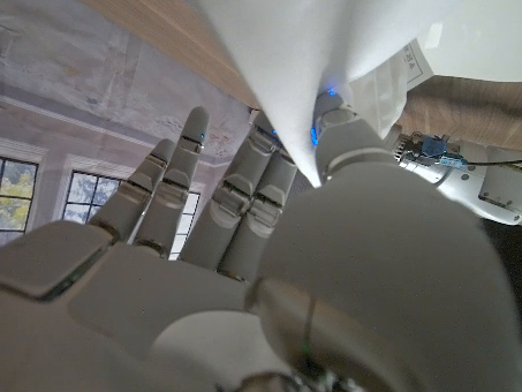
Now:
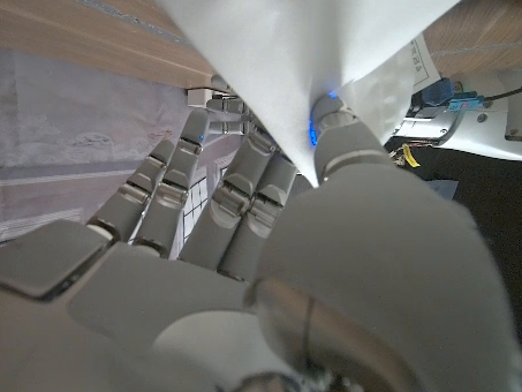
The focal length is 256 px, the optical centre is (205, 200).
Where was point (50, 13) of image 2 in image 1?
[189, 28]
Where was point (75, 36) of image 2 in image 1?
[194, 45]
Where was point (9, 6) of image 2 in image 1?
[167, 17]
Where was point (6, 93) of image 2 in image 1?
[128, 69]
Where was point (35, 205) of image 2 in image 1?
[118, 156]
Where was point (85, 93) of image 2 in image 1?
[178, 86]
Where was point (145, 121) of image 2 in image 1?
[212, 122]
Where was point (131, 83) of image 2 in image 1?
[211, 89]
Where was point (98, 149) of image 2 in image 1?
[172, 131]
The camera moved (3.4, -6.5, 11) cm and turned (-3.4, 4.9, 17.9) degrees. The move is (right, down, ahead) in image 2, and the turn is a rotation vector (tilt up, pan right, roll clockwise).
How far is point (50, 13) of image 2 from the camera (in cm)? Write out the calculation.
Match in image 1: (189, 28)
Lens distortion: small, but non-square pixels can throw off triangulation
Depth: about 29.7 cm
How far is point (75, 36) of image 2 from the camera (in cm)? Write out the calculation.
Match in image 1: (194, 45)
Lens distortion: small, but non-square pixels can throw off triangulation
Depth: about 36.4 cm
